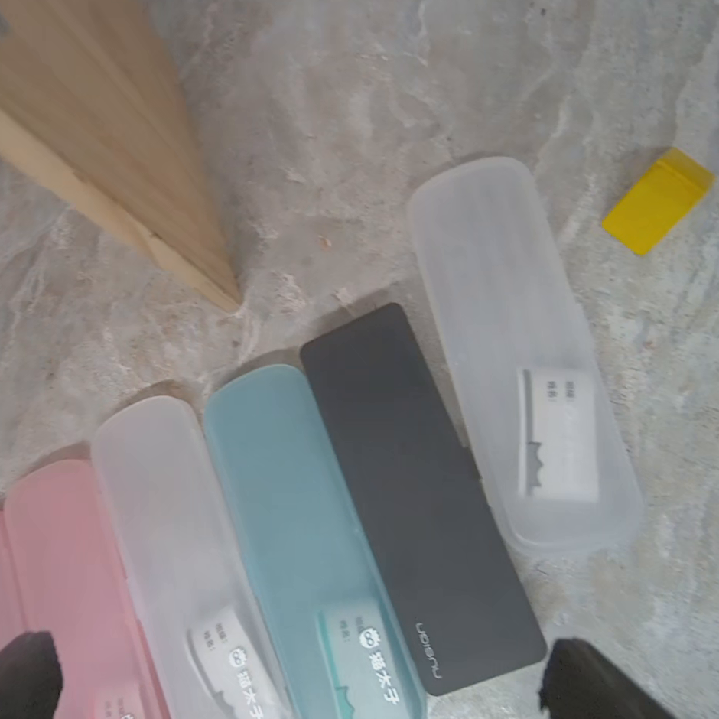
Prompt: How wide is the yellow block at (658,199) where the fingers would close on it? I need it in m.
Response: Roughly 0.030 m

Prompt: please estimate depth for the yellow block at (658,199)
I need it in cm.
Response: Roughly 28.6 cm

